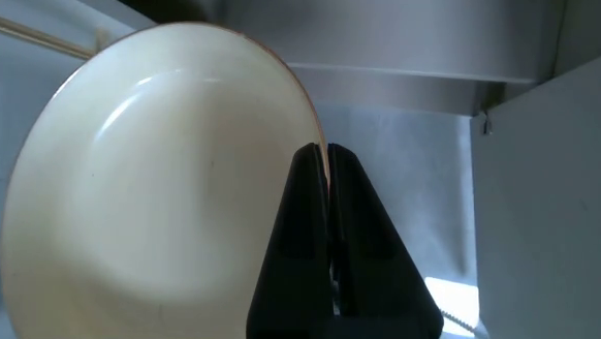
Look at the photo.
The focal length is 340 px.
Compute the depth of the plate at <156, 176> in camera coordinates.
about 6.3 inches
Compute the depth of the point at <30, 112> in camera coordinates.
about 24.6 inches
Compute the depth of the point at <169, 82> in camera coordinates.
about 6.3 inches
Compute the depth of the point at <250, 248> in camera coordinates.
about 5.9 inches
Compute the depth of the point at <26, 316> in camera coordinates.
about 5.1 inches
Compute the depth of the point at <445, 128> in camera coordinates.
about 27.9 inches
